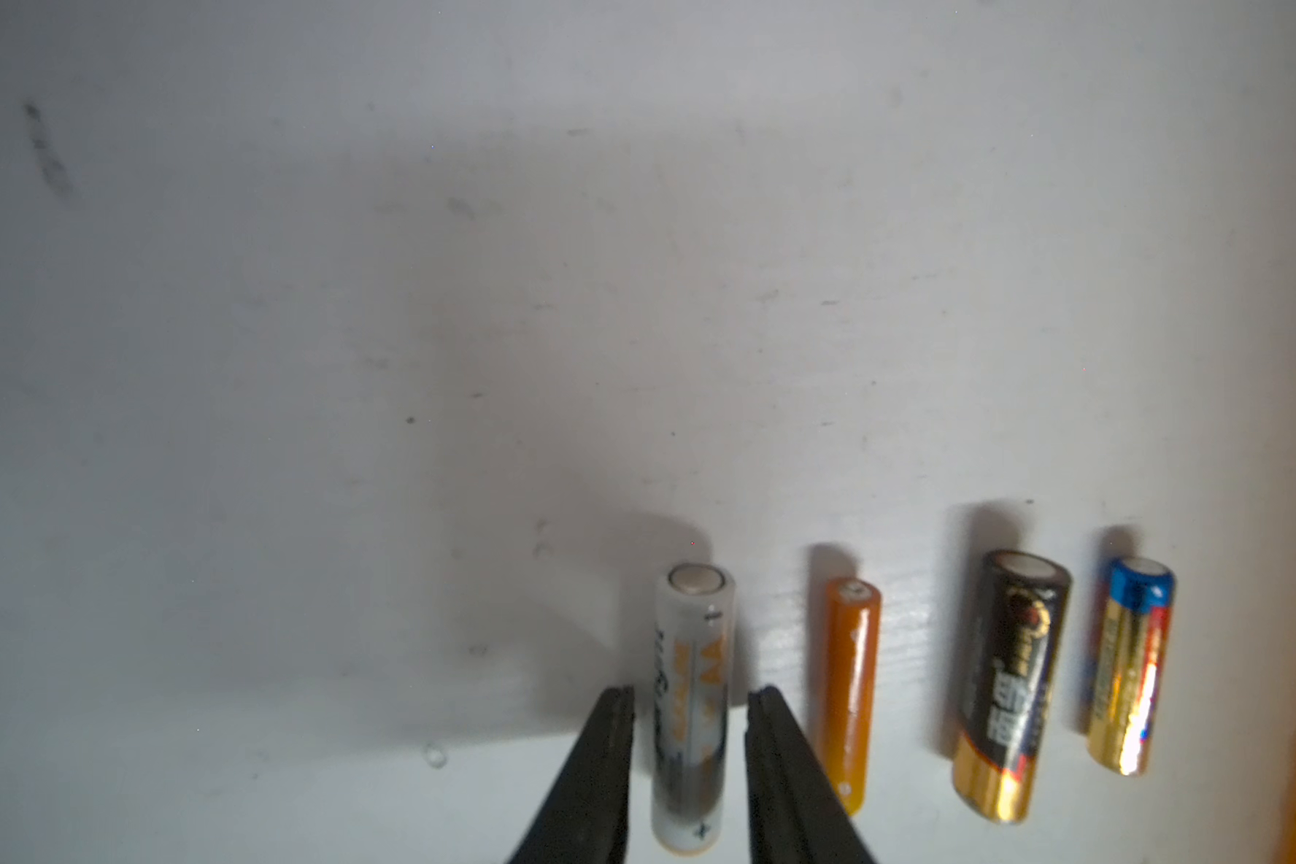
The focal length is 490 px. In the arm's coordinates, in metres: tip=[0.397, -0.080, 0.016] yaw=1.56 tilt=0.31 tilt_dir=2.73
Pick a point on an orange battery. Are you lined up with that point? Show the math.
Orange battery: pixel (853, 681)
Spot straight below the gripper: (695, 706)
Gap right in the picture ≈ 0.029 m
Gap up in the picture ≈ 0.006 m
Picture right, in the arm's axes = (cos(yaw), sin(yaw)) = (cos(1.56), sin(1.56)) = (0.011, 1.000)
Picture up, in the arm's axes = (-sin(yaw), cos(yaw)) = (-1.000, 0.011)
Move = gap right × picture right + gap up × picture up = 0.029 × (0.011, 1.000) + 0.006 × (-1.000, 0.011) = (-0.006, 0.029) m
Target = tip + move = (0.397, -0.080) + (-0.006, 0.029) = (0.391, -0.051) m
Length of the move = √((-0.006)² + 0.029²) = 0.030 m
Lined up (within 0.02 m)? 0.030 ≥ 0.02, so no
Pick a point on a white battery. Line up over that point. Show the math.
White battery: pixel (691, 646)
Spot straight below the gripper: (695, 706)
Gap right in the picture ≈ -0.002 m
Gap up in the picture ≈ 0.019 m
Picture right, in the arm's axes = (cos(yaw), sin(yaw)) = (cos(1.56), sin(1.56)) = (0.011, 1.000)
Picture up, in the arm's axes = (-sin(yaw), cos(yaw)) = (-1.000, 0.011)
Move = gap right × picture right + gap up × picture up = -0.002 × (0.011, 1.000) + 0.019 × (-1.000, 0.011) = (-0.019, -0.002) m
Target = tip + move = (0.397, -0.080) + (-0.019, -0.002) = (0.378, -0.082) m
Length of the move = √((-0.019)² + (-0.002)²) = 0.019 m
Lined up before the move (within 0.02 m)? 0.019 < 0.02, so yes
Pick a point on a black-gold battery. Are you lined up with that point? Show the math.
Black-gold battery: pixel (1009, 681)
Spot straight below the gripper: (695, 706)
Gap right in the picture ≈ 0.058 m
Gap up in the picture ≈ 0.006 m
Picture right, in the arm's axes = (cos(yaw), sin(yaw)) = (cos(1.56), sin(1.56)) = (0.011, 1.000)
Picture up, in the arm's axes = (-sin(yaw), cos(yaw)) = (-1.000, 0.011)
Move = gap right × picture right + gap up × picture up = 0.058 × (0.011, 1.000) + 0.006 × (-1.000, 0.011) = (-0.005, 0.058) m
Target = tip + move = (0.397, -0.080) + (-0.005, 0.058) = (0.392, -0.022) m
Length of the move = √((-0.005)² + 0.058²) = 0.058 m
Lined up (within 0.02 m)? 0.058 ≥ 0.02, so no
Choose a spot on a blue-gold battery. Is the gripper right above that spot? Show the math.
Blue-gold battery: pixel (1129, 667)
Spot straight below the gripper: (695, 706)
Gap right in the picture ≈ 0.088 m
Gap up in the picture ≈ 0.003 m
Picture right, in the arm's axes = (cos(yaw), sin(yaw)) = (cos(1.56), sin(1.56)) = (0.011, 1.000)
Picture up, in the arm's axes = (-sin(yaw), cos(yaw)) = (-1.000, 0.011)
Move = gap right × picture right + gap up × picture up = 0.088 × (0.011, 1.000) + 0.003 × (-1.000, 0.011) = (-0.002, 0.088) m
Target = tip + move = (0.397, -0.080) + (-0.002, 0.088) = (0.395, 0.008) m
Length of the move = √((-0.002)² + 0.088²) = 0.088 m
Lined up (within 0.02 m)? 0.088 ≥ 0.02, so no
